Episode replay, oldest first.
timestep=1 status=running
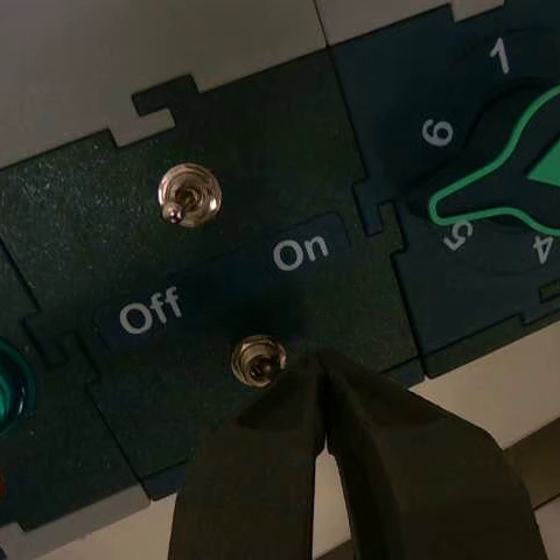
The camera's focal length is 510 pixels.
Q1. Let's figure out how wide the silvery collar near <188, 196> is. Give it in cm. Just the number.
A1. 1.7

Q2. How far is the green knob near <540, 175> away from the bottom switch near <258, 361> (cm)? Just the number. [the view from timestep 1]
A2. 9.6

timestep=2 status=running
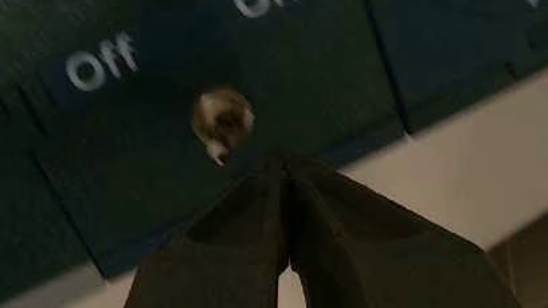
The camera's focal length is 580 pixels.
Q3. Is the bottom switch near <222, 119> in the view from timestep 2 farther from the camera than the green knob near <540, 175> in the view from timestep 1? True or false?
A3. True.

